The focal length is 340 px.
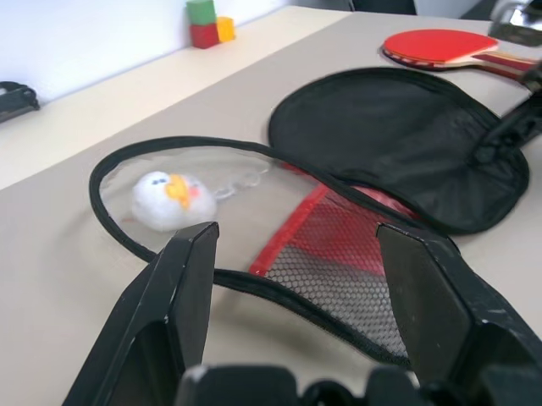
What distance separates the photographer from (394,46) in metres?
0.58

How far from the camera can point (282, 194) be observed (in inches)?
11.93

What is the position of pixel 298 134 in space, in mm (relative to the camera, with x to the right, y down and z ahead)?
(30, -77, 372)

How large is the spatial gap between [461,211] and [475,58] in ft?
1.17

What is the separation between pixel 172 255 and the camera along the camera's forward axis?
0.240 feet

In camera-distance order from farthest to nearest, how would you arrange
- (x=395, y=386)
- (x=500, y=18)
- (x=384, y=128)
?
(x=384, y=128) → (x=500, y=18) → (x=395, y=386)

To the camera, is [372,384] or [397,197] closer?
[372,384]

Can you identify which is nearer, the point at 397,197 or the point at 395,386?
the point at 395,386

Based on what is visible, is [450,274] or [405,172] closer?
[450,274]

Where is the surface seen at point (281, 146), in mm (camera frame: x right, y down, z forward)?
(11, -61, 354)

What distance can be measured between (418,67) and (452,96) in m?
0.13

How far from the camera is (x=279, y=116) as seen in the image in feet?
1.32

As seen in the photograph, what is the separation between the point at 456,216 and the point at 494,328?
0.757 feet

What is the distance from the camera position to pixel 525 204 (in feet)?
0.89

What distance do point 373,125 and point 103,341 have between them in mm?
367

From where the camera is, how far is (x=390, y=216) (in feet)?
0.85

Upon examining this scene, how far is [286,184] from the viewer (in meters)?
0.31

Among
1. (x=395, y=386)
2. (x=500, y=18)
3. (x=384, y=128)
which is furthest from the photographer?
(x=384, y=128)

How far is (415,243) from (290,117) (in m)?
0.34

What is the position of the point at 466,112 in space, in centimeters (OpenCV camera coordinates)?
(22.0, -10.5, 37.9)

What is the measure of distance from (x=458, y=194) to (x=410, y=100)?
7.03 inches

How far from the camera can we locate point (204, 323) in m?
0.08

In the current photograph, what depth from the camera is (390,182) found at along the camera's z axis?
297 mm
